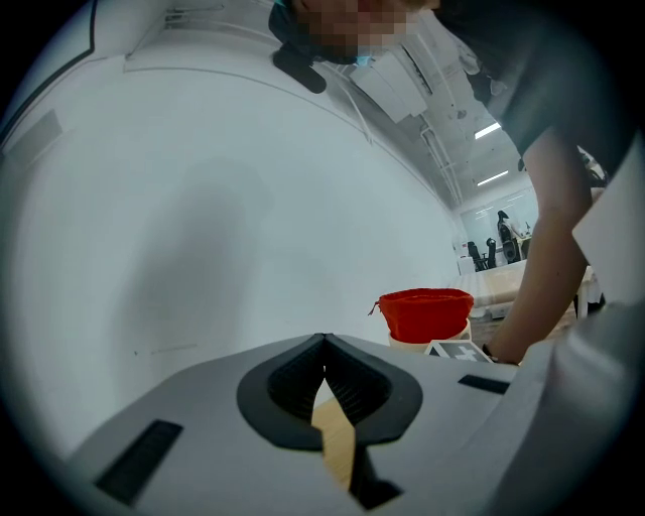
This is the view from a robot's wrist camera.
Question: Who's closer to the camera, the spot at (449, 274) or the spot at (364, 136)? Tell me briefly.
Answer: Looks like the spot at (364, 136).

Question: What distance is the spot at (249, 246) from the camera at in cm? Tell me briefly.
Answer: Maybe 33.3 cm.

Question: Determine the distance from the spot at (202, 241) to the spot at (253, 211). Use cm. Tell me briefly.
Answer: roughly 14.4 cm

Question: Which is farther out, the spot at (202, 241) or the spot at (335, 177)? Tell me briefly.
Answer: The more distant is the spot at (335, 177).

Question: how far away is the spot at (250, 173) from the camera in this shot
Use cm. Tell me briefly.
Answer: Its depth is about 37.4 cm.

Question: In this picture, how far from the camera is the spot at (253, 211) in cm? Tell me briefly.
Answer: Somewhere near 35.8 cm.

